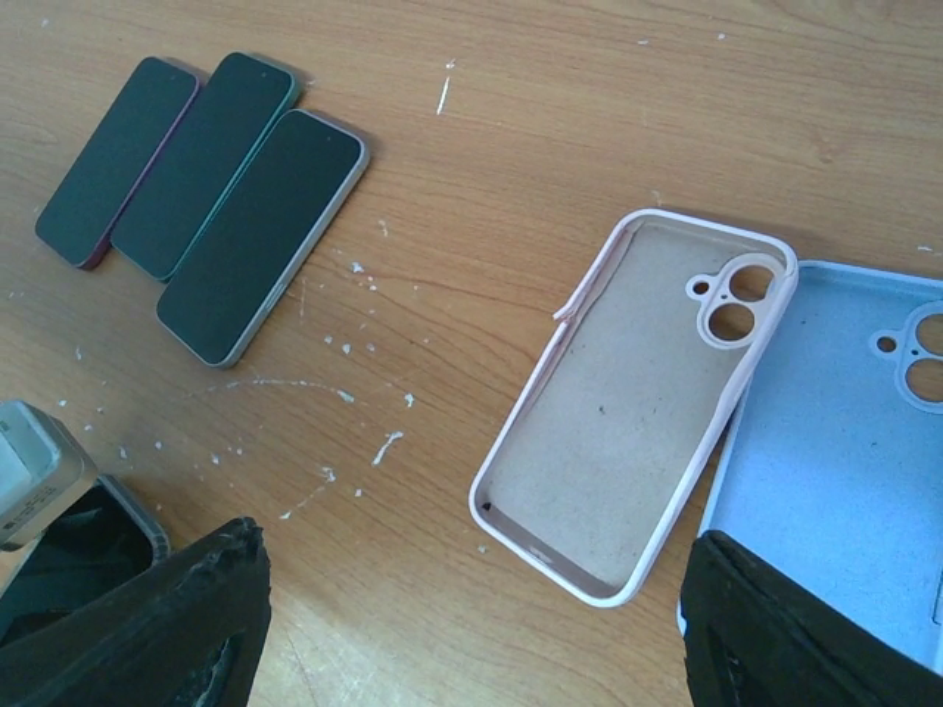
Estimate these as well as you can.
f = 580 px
- width across the phone case at (587, 475): 7.8 cm
- distance from camera to the phone case at (587, 475): 22.8 cm
- the phone case at (587, 475) overall length: 15.4 cm
